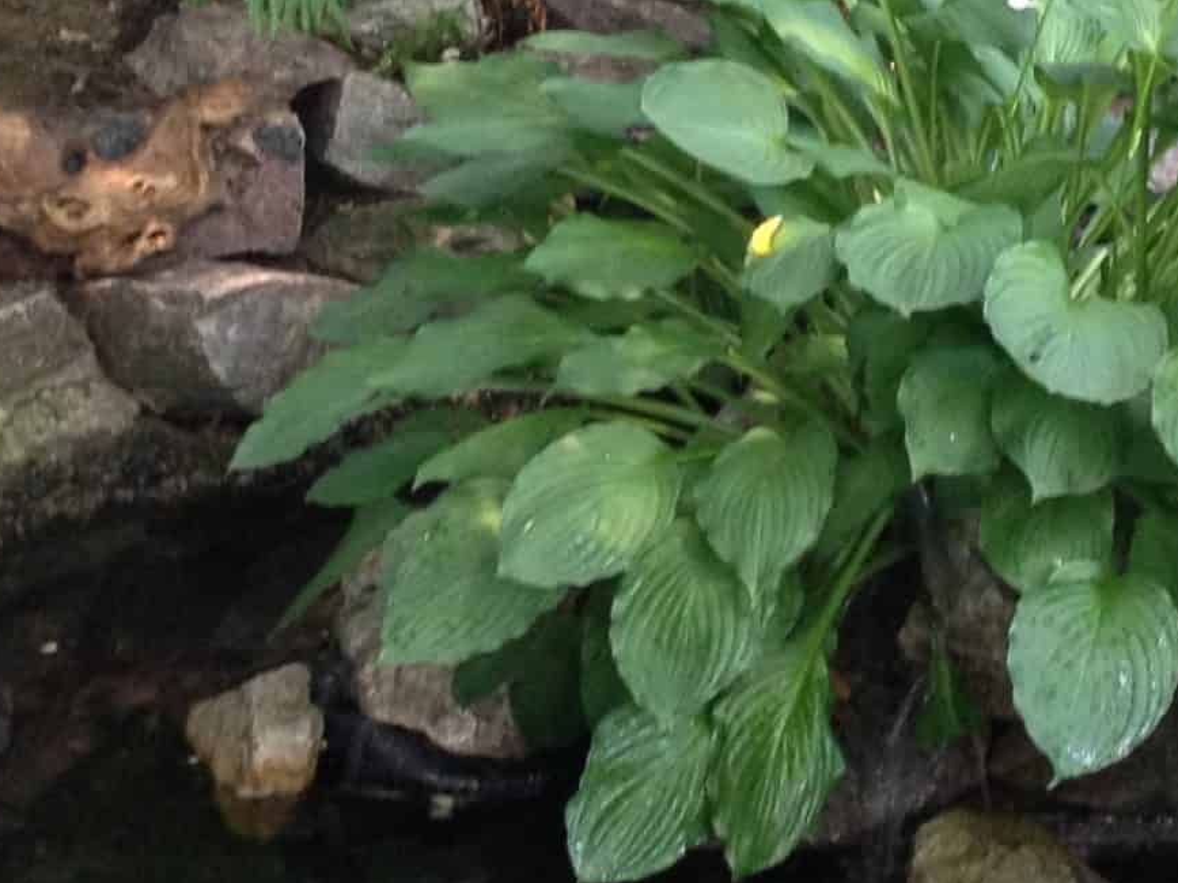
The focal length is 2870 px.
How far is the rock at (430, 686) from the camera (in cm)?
375.0
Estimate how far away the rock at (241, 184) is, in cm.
479.3
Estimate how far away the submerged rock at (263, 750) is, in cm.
376.6
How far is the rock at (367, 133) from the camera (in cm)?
488.7
